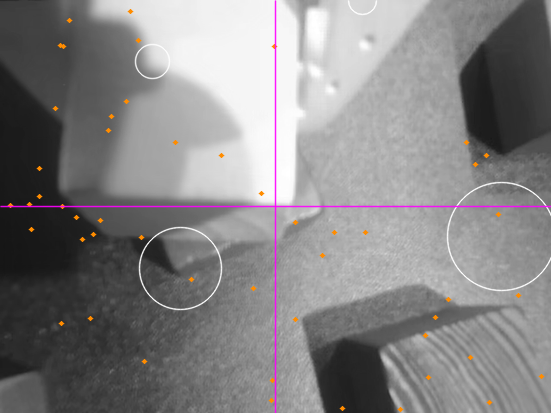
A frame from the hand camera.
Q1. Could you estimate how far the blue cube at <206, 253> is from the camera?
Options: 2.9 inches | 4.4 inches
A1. 2.9 inches

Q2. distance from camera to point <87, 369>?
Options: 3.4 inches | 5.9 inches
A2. 3.4 inches

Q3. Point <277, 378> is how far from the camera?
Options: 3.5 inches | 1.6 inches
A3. 3.5 inches

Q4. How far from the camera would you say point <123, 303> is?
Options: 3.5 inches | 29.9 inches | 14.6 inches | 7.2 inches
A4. 3.5 inches

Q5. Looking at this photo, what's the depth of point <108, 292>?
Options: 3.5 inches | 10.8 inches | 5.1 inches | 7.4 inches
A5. 3.5 inches

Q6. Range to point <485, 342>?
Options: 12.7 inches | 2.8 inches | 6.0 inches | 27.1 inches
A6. 2.8 inches

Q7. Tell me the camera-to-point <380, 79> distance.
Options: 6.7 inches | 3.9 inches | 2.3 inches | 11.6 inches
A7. 3.9 inches

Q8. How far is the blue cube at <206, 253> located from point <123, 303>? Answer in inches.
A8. 0.9 inches

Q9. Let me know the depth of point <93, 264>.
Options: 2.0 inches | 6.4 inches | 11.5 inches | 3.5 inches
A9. 3.5 inches

